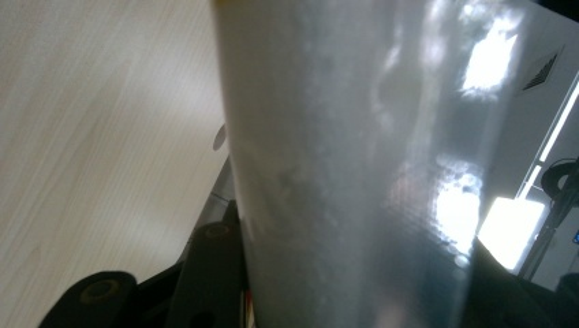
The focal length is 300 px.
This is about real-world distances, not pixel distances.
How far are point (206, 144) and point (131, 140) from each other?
0.603 ft

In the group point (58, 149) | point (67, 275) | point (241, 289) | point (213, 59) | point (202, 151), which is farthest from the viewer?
point (202, 151)

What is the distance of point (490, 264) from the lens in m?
0.068

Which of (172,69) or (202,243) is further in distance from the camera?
(172,69)

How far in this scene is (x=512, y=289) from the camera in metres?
0.061

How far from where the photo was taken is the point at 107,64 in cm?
19.2

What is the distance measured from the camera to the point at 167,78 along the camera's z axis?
0.867 ft

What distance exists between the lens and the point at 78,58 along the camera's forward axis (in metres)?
0.170

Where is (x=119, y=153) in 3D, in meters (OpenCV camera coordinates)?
(-0.144, -0.009, 0.252)

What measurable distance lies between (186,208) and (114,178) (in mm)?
241

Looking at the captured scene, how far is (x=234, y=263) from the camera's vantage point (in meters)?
0.067

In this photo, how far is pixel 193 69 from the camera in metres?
0.300

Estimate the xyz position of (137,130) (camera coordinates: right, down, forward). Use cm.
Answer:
(-13.3, -2.9, 25.9)

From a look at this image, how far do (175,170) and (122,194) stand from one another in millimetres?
97

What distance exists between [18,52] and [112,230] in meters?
0.209

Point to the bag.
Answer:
(355, 164)

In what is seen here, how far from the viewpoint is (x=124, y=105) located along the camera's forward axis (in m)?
0.228

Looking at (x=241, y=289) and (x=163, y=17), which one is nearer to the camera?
(x=241, y=289)
